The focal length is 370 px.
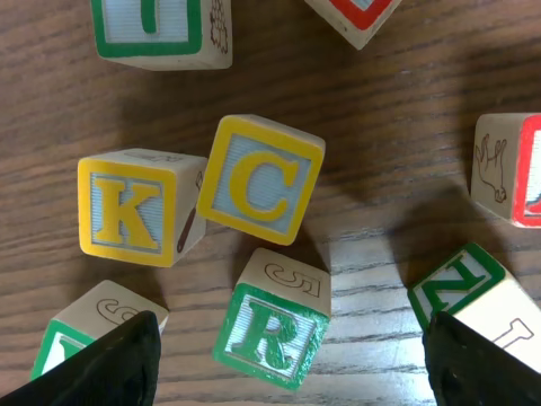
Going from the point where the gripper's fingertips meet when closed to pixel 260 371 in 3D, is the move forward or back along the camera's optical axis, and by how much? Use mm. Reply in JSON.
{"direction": "forward", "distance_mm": 19}

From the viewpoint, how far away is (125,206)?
10.8cm

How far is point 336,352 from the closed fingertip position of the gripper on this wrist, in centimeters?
5.8

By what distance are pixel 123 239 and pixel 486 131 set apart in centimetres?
11.4

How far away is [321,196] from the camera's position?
13.0cm

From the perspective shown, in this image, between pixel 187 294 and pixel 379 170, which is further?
pixel 187 294

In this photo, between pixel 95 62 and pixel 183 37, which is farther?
pixel 95 62

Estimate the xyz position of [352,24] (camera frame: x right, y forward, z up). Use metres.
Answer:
(0.020, 0.089, 0.044)

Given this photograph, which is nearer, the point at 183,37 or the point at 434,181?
the point at 183,37

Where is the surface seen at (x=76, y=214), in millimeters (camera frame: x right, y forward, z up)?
(-76, 147, -5)

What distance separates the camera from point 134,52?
3.86 inches

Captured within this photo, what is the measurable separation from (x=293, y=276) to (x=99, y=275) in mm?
82

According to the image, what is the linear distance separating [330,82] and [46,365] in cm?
13.5

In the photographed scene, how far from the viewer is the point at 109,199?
10.8cm

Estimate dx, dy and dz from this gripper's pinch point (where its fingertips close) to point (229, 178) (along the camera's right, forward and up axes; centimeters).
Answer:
(-1.5, 0.6, 4.1)

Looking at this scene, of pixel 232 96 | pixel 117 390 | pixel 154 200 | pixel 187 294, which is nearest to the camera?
pixel 117 390

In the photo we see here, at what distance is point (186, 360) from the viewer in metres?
0.154

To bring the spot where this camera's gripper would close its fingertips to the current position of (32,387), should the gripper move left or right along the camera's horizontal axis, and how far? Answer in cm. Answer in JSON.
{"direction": "left", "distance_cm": 4.2}

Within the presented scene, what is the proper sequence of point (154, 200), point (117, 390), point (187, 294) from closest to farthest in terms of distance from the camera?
point (117, 390)
point (154, 200)
point (187, 294)

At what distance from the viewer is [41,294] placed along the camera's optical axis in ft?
0.521

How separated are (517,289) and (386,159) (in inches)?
2.16

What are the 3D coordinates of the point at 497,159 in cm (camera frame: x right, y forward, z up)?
(6.4, 9.9, 1.2)

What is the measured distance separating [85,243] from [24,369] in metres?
0.101

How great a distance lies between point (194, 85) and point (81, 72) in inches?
1.65

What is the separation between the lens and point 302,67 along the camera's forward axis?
0.396ft

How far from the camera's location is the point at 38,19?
132 millimetres

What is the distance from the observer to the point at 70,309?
0.423 feet
